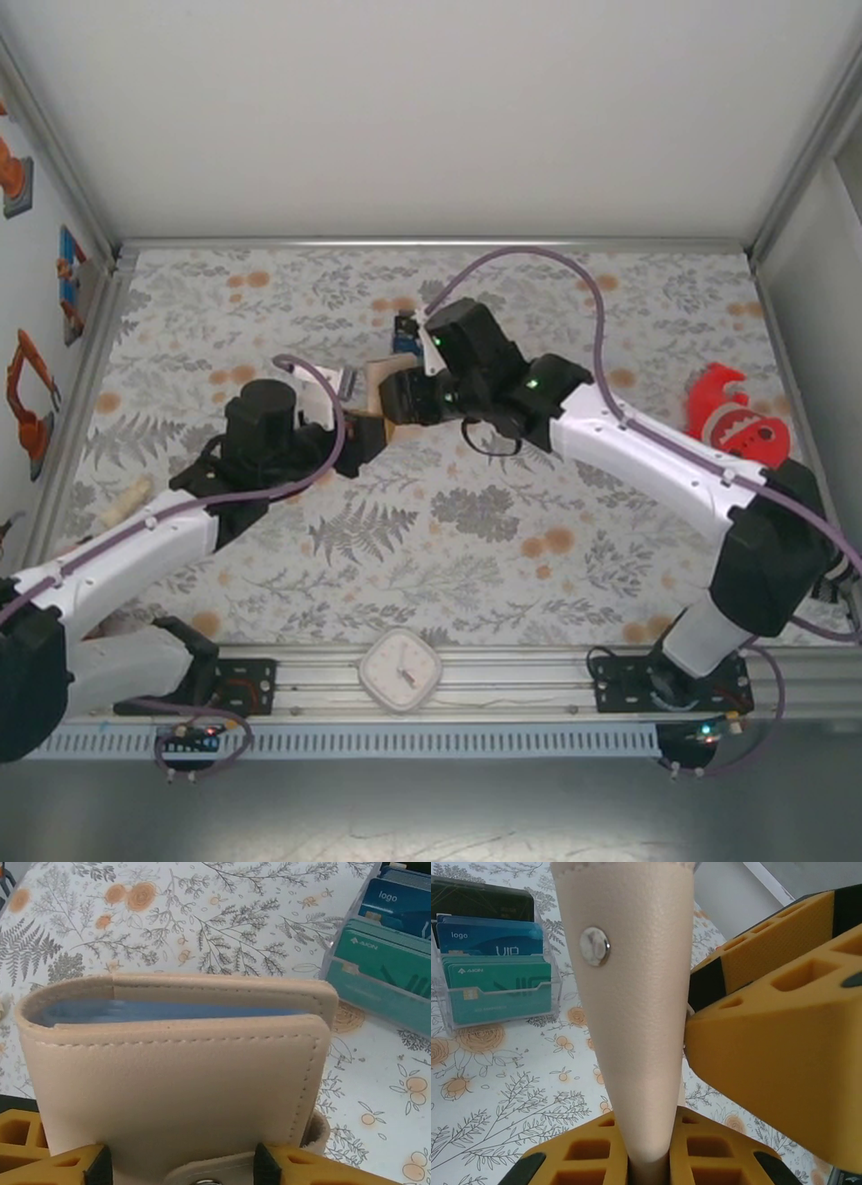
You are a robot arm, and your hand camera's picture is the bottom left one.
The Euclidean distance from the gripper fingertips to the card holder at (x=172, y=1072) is 3.2 centimeters.
